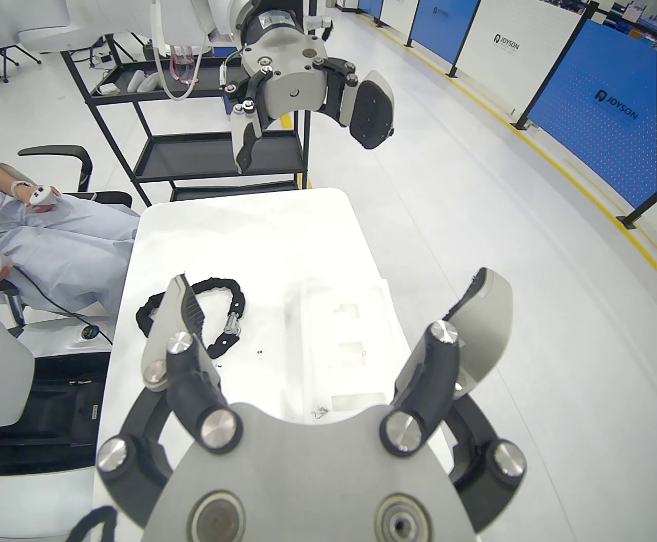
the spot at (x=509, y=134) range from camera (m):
2.4
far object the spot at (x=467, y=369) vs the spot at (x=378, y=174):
spot at (x=378, y=174)
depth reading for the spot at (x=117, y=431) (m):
0.4
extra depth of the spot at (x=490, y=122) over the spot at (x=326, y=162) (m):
0.7
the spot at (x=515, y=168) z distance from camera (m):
2.0
